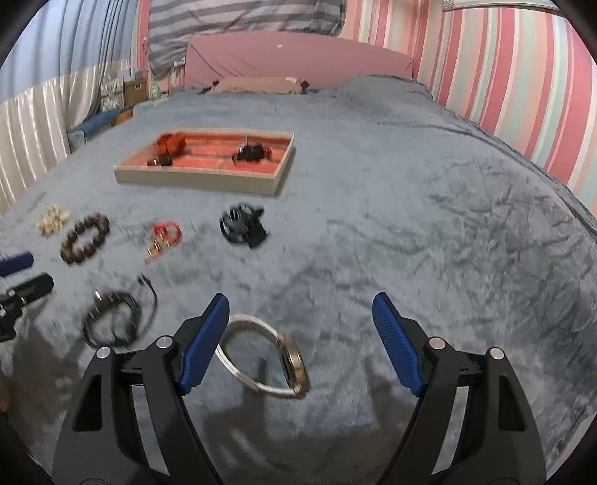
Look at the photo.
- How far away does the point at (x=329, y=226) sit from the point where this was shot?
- It's about 0.293 m away.
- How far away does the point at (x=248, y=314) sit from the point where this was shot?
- It's about 0.197 m away.
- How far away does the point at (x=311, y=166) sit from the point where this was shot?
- It's about 0.440 m away.
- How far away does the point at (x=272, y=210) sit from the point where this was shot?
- It's about 0.313 m away.
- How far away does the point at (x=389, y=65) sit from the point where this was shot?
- It's about 1.439 m away.
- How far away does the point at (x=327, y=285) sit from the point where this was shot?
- It's about 0.228 m away.
